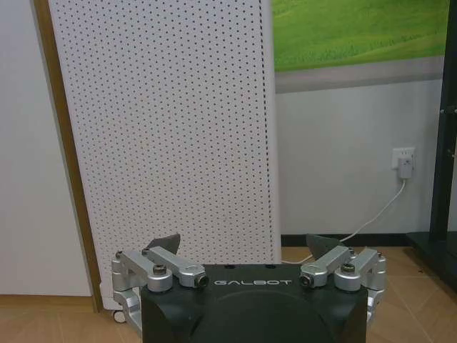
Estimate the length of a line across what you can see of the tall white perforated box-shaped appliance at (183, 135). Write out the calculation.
True size ≈ 53.7 cm
Opposite edges: (77, 154), (274, 119)
Size in pixels = √((274 − 77)² + (154 − 119)²) = 200 px
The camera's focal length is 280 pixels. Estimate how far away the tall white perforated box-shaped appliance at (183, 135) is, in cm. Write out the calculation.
Distance from the camera = focal length × true size ÷ size in pixels = 280 × 53.7 ÷ 200 = 75.2 cm
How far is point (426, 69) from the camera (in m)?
1.05
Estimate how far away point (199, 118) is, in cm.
69.6
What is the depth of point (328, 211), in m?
1.25
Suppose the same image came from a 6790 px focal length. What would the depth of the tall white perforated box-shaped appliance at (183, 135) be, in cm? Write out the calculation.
Distance from the camera = focal length × true size ÷ size in pixels = 6790 × 53.7 ÷ 200 = 1823.1 cm
